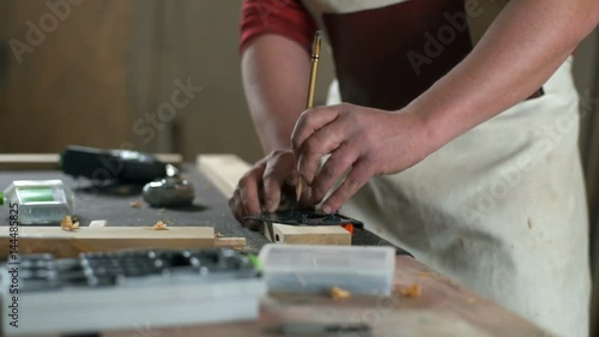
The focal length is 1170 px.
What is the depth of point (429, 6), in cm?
129.7
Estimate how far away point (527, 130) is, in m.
1.29
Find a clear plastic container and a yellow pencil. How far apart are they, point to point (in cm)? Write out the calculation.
Clear plastic container: pixel (328, 269), depth ≈ 93.3 cm
Yellow pencil: pixel (310, 91), depth ≈ 116.0 cm
Difference in the image plane ≈ 15.7 cm
Depth difference = 116.0 - 93.3 = 22.7 cm
Straight-line distance = √(difference in the image plane² + depth difference²) = √(15.7² + 22.7²) = 27.6 cm
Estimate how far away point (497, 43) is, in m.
1.10
